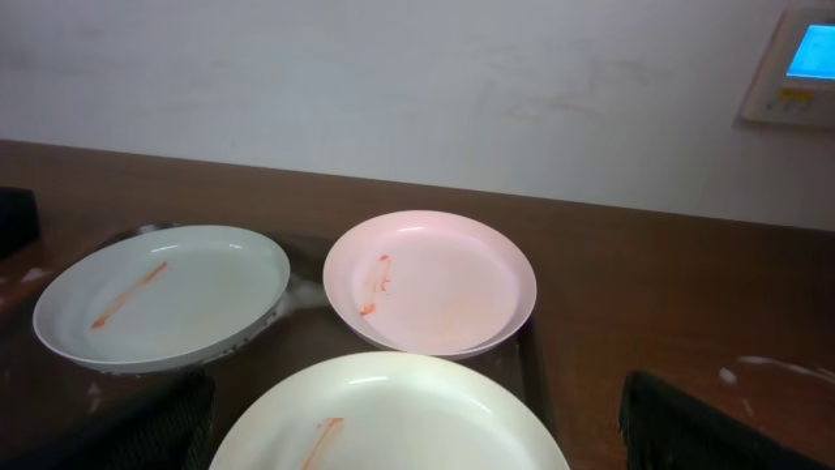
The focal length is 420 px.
From the tips of the fingers, how far forward along the approach axis is the white plate located at column 158, row 302?
Answer: 22.5 cm
What's the depth to the dark brown tray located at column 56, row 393?
Answer: 27.3 cm
In the wrist camera image, what side-to-side and up-down translation aligns the tool tip with the dark brown tray?
Answer: 23.3 cm to the left / 13.7 cm down
If I wanted my jaws lined up with the white plate located at column 158, row 302, how far would I slide sideways?
Answer: 21.7 cm to the left
